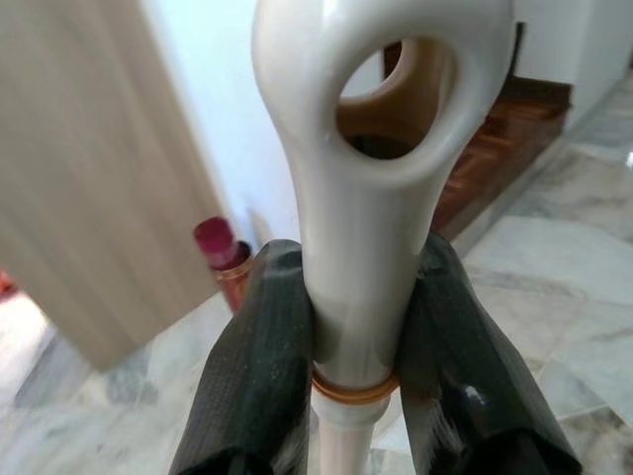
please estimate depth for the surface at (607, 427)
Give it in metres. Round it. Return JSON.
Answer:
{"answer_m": 0.76}
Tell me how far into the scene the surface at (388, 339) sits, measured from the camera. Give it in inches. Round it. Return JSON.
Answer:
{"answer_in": 3}
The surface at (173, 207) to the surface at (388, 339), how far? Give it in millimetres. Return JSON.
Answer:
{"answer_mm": 974}
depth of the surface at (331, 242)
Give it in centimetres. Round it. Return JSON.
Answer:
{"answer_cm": 6}
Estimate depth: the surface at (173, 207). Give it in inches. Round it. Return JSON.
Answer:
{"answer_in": 38}
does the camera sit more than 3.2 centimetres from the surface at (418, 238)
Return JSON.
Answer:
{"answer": true}
